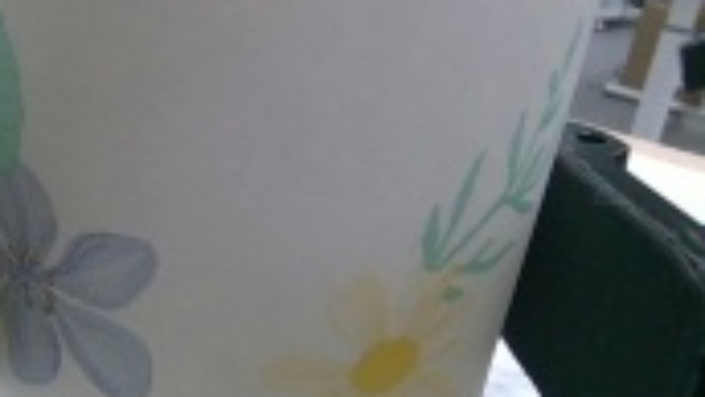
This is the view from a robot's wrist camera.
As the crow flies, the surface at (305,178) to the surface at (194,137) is 0.009m.
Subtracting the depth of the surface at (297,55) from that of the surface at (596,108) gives 3.273m.
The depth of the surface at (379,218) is 0.075m.
